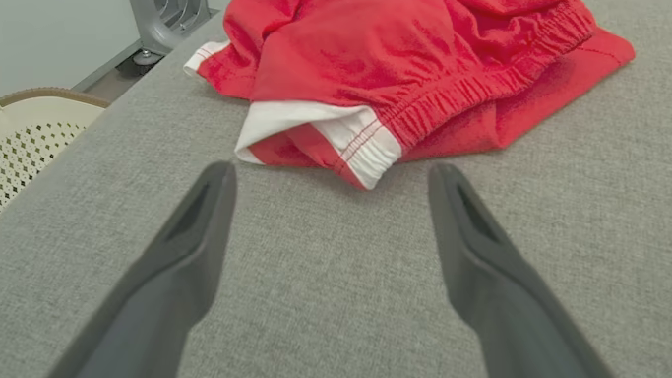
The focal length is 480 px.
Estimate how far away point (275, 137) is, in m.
0.218
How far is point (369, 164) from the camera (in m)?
0.193
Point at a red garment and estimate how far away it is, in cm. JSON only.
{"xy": [397, 58], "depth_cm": 21.0}
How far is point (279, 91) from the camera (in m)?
0.214
